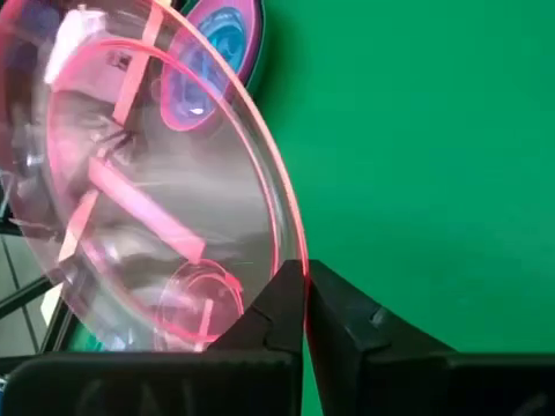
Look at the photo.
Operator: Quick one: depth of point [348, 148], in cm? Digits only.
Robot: 35.4
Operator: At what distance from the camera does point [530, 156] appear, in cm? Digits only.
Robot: 25.7
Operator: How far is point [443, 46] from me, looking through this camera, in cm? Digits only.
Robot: 31.4
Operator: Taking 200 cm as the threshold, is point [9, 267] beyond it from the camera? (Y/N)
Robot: Y
